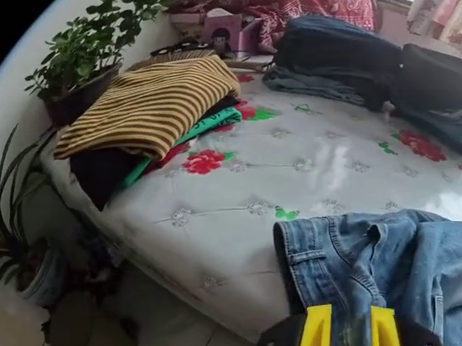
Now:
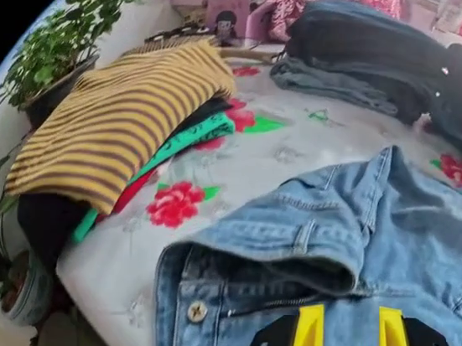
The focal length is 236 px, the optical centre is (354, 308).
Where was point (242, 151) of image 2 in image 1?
[248, 131]
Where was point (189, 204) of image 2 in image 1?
[214, 162]
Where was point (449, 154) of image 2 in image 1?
[407, 130]
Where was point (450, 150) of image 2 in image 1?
[408, 126]
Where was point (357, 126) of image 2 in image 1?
[331, 114]
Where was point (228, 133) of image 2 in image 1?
[237, 120]
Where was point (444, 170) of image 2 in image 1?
[402, 140]
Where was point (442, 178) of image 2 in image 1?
[400, 146]
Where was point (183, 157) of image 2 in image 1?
[205, 136]
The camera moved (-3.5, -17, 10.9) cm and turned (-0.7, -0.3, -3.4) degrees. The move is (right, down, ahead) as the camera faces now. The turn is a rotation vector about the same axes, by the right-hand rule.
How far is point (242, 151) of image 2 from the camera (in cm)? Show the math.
Match in image 1: (248, 131)
Lens distortion: too large to triangulate
Estimated depth ≈ 31.1 cm
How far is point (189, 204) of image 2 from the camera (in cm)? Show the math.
Match in image 1: (214, 162)
Lens distortion: too large to triangulate
Estimated depth ≈ 25.7 cm
